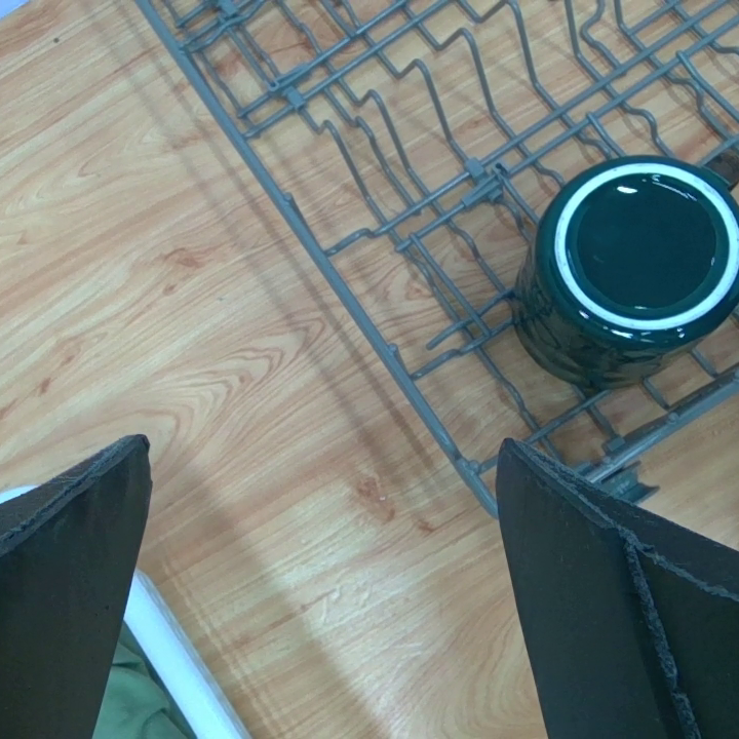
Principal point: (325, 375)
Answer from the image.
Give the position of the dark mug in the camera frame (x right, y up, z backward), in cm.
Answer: [12.1, 3.7, -26.1]
